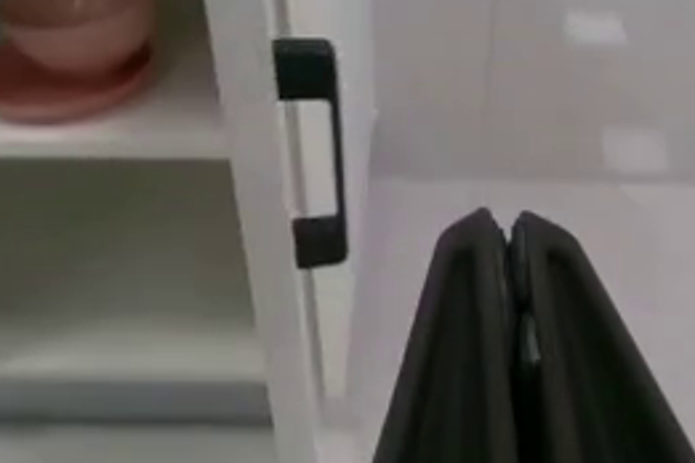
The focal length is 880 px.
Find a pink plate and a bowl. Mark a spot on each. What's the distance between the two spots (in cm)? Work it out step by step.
Pink plate: at (33, 94), depth ~ 79.6 cm
Bowl: at (67, 46), depth ~ 77.4 cm
Offset in the image plane ~ 5.6 cm
Depth offset = 79.6 - 77.4 = 2.2 cm
Distance = sqrt(offset in the image plane**2 + depth offset**2) = sqrt(5.6**2 + 2.2**2) = 6.0 cm
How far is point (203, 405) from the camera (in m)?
1.038
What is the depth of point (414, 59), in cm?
135.0
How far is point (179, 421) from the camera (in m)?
1.042
